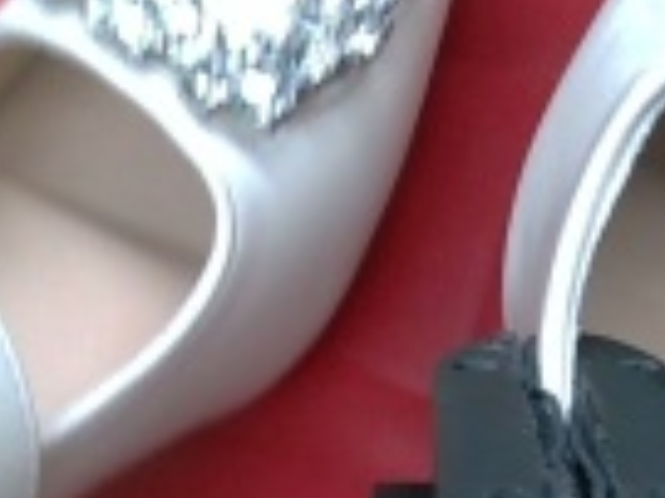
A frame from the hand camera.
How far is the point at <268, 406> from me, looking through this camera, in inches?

about 7.3 in

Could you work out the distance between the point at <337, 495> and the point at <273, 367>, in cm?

about 2.8 cm

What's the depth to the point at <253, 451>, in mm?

about 187 mm

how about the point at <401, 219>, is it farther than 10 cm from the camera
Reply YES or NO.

YES

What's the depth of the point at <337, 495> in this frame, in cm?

about 18.1 cm

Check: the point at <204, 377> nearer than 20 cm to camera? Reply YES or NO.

YES

